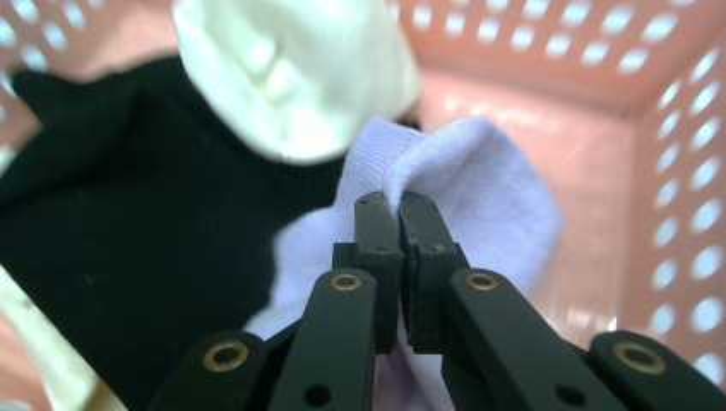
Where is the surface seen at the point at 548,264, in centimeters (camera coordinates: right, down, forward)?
(6.8, 2.2, 13.4)

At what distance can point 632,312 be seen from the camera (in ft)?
0.417

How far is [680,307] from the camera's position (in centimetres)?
10.9

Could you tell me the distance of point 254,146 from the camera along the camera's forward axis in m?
0.143

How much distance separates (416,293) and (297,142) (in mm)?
84

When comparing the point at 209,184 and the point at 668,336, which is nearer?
the point at 668,336

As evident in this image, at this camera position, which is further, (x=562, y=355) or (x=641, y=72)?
(x=641, y=72)

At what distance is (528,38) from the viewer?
0.521 feet

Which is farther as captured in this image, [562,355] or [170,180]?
[170,180]

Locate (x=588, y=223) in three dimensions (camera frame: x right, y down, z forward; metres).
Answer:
(0.089, 0.007, 0.146)

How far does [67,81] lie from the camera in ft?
0.554

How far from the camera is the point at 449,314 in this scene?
0.245 ft

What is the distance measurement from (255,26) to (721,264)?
0.162 meters

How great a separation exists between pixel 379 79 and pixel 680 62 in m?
0.116

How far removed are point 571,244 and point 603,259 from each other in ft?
0.041

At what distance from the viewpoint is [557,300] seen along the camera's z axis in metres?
0.136

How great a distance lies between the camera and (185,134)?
15.6 centimetres
